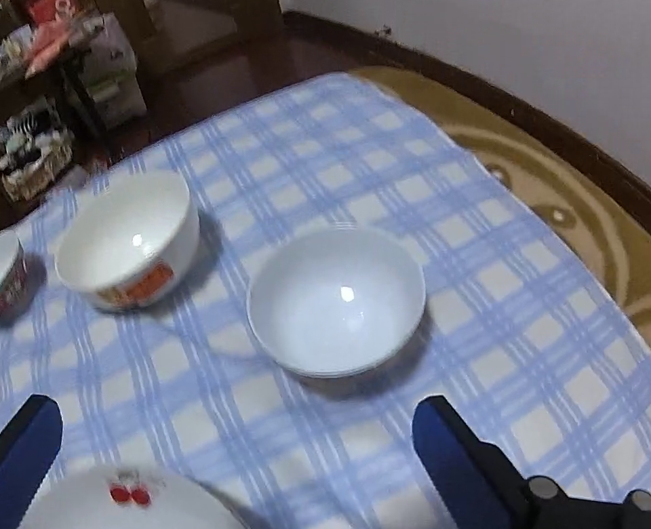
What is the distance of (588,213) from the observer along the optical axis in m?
0.35

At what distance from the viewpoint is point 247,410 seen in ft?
0.81

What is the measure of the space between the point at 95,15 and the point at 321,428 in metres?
1.82

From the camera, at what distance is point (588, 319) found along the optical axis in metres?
0.27

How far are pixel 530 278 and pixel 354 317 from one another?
14.3 cm

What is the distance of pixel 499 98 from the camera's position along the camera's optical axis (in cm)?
118.2

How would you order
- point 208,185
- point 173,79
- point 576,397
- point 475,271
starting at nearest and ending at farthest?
1. point 576,397
2. point 475,271
3. point 208,185
4. point 173,79

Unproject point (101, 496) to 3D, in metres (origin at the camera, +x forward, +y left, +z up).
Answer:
(0.215, 0.140, -0.155)

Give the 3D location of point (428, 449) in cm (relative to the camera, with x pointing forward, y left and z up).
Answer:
(9.9, -2.8, -4.7)

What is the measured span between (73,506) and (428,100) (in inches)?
21.76

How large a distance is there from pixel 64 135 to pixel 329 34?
1276 millimetres

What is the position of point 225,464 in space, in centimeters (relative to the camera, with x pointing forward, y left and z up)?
(24.0, 6.0, -12.8)

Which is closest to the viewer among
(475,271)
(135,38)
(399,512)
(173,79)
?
(399,512)

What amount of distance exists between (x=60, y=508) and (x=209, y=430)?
0.401 feet

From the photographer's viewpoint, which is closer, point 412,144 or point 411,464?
point 411,464

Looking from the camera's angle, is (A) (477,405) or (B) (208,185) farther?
(B) (208,185)

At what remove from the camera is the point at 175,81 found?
5.778 ft

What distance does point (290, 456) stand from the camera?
9.00 inches

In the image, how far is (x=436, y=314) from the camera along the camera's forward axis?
0.954 ft

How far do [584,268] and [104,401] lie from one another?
1.323 ft

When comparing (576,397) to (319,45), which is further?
(319,45)

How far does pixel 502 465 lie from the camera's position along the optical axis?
0.08 metres

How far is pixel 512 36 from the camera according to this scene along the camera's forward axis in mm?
999
